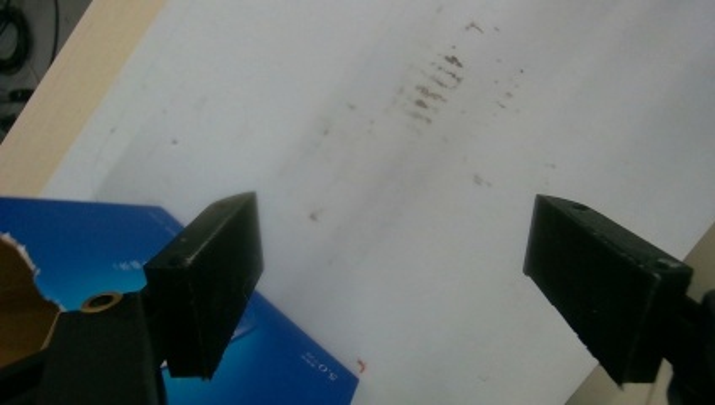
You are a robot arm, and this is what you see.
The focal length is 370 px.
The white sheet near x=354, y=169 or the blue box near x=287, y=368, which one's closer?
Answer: the blue box
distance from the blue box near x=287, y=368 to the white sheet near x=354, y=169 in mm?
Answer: around 166 mm
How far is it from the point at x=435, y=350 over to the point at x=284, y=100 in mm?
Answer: around 255 mm
